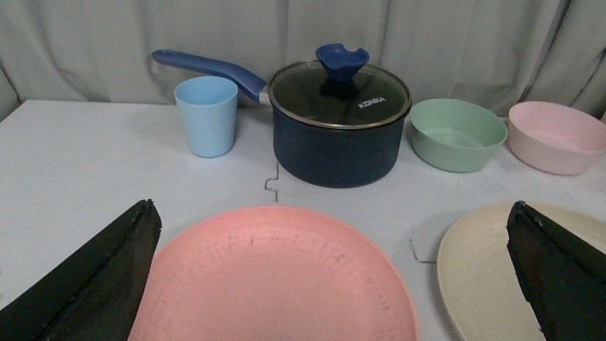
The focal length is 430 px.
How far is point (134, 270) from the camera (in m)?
0.09
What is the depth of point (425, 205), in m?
0.48
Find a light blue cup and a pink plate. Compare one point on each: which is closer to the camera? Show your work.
Light blue cup: pixel (205, 121), depth ≈ 51.2 cm
Pink plate: pixel (283, 285), depth ≈ 38.2 cm
Comparison: 38.2 < 51.2
Closer: pink plate
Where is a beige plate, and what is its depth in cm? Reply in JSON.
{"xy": [468, 300], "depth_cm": 36.7}
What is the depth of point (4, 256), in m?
0.41
